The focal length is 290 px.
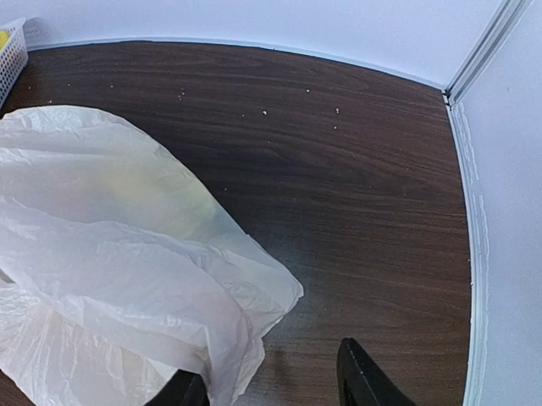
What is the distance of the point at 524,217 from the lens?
0.294 m

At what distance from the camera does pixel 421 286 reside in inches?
12.72

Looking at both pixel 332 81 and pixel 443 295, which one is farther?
pixel 332 81

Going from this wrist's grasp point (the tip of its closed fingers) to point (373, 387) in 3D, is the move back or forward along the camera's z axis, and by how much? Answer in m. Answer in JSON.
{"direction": "back", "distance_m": 0.032}

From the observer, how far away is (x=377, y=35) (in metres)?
0.436

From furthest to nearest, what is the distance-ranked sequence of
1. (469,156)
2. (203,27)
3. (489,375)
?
(203,27)
(469,156)
(489,375)

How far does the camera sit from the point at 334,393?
0.873ft

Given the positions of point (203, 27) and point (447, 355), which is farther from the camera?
point (203, 27)

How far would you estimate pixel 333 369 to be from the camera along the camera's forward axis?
0.913ft

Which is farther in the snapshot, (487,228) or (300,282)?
(487,228)

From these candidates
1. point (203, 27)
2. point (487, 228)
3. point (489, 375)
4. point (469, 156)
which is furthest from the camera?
point (203, 27)

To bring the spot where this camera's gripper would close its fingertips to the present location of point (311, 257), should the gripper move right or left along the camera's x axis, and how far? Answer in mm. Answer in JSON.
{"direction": "right", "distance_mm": 40}

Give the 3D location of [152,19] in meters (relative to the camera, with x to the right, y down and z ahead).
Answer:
(-0.243, -0.363, 0.456)

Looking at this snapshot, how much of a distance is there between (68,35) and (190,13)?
1.093 ft

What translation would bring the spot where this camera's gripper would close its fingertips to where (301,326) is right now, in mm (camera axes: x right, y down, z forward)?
(28, 84, 205)

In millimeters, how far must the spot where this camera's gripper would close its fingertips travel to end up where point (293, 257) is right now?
238

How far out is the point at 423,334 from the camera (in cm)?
29.8

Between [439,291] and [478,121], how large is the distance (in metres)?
0.325

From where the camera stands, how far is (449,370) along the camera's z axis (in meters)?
0.278

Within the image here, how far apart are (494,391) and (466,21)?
587 millimetres

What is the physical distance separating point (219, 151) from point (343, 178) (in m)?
0.169

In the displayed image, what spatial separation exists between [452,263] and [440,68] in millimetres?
378

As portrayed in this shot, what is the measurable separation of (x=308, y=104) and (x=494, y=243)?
362 millimetres

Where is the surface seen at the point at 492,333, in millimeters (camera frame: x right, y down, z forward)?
(308, 188, 296)

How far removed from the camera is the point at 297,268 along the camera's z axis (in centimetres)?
32.4

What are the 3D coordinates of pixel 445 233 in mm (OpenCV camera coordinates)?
(241, 45, 355)

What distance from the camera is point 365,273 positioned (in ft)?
1.069
